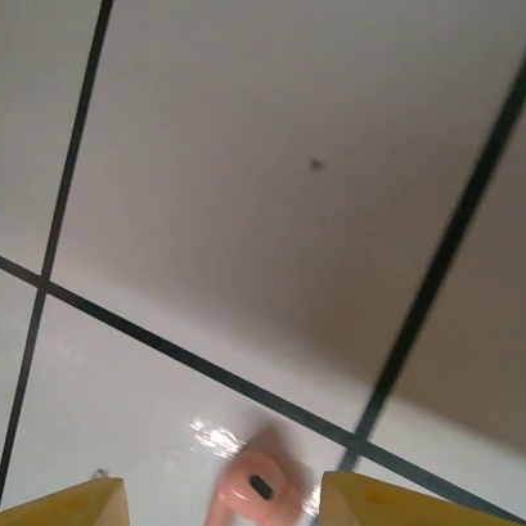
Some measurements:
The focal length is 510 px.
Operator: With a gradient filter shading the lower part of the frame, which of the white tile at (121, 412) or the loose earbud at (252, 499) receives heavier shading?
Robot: the loose earbud
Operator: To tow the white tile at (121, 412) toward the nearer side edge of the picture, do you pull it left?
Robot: yes
